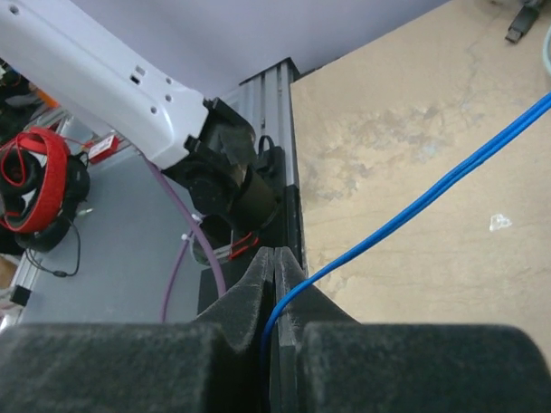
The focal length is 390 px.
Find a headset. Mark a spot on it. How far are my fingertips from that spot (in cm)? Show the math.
Where the fingertips would meet: at (274, 255), depth ≈ 15.0 cm
Headset: at (41, 219), depth ≈ 66.2 cm
Ahead = object depth - fingertip depth = 66.2 - 15.0 = 51.2 cm
Right of the fingertips ≈ -40.2 cm
Down from the fingertips ≈ -0.7 cm
Distance = sqrt(ahead^2 + right^2 + down^2) = sqrt(51.2^2 + (-40.2)^2 + (-0.7)^2) = 65.1 cm
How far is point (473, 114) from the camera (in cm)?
39.7
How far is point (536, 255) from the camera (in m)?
0.298
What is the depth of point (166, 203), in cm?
58.9
